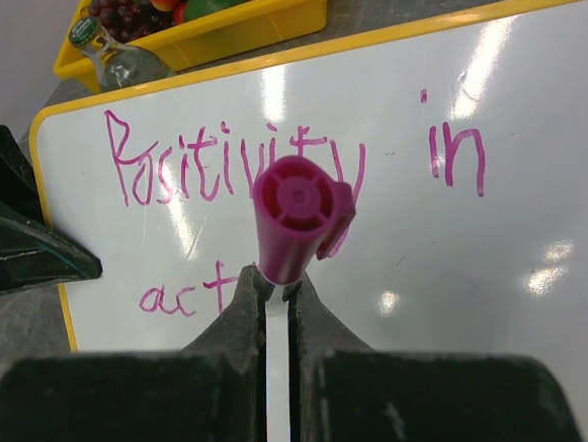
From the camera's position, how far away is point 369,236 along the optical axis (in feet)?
0.604

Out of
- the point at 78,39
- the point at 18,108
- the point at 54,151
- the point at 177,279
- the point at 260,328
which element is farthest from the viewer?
the point at 18,108

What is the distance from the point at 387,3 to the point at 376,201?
13.41 inches

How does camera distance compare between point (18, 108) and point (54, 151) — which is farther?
point (18, 108)

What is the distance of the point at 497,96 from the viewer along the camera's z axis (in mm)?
156

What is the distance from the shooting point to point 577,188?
0.493 ft

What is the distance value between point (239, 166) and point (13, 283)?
0.180 meters

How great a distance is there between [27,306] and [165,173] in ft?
1.108

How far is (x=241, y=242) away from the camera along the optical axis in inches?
8.32

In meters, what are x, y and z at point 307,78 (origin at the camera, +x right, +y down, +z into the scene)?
(0.006, -0.065, 0.183)

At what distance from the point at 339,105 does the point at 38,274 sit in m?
0.222

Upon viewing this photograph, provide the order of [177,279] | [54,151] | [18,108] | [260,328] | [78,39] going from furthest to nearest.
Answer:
[18,108]
[78,39]
[54,151]
[177,279]
[260,328]

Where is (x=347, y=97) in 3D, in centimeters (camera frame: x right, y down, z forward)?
(2.4, -5.5, 17.8)

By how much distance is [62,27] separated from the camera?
0.664 m

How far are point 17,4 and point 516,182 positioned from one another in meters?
0.754

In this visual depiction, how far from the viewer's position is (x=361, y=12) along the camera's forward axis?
0.436 m

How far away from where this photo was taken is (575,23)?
5.62 inches

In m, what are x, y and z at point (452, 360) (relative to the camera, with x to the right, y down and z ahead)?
(0.015, 0.013, 0.037)

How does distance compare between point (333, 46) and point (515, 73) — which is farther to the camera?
point (333, 46)

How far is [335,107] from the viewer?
0.592 feet

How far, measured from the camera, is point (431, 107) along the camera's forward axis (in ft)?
0.542

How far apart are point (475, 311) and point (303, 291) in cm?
9.4
